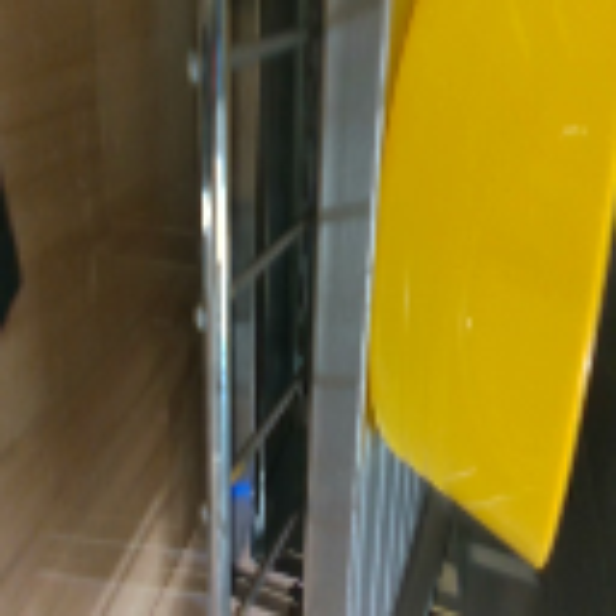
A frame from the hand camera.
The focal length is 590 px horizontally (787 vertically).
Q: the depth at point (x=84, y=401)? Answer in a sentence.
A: Point (x=84, y=401) lies at roughly 19.6cm from the camera.
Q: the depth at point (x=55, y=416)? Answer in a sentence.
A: Point (x=55, y=416) lies at roughly 18.3cm from the camera.
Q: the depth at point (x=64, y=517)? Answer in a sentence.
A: Point (x=64, y=517) lies at roughly 19.2cm from the camera.
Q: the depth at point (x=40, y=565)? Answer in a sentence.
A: Point (x=40, y=565) lies at roughly 18.2cm from the camera.
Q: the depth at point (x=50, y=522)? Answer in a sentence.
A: Point (x=50, y=522) lies at roughly 18.4cm from the camera.
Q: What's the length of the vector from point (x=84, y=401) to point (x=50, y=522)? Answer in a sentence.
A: Point (x=50, y=522) lies at a distance from point (x=84, y=401) of about 2.9cm.
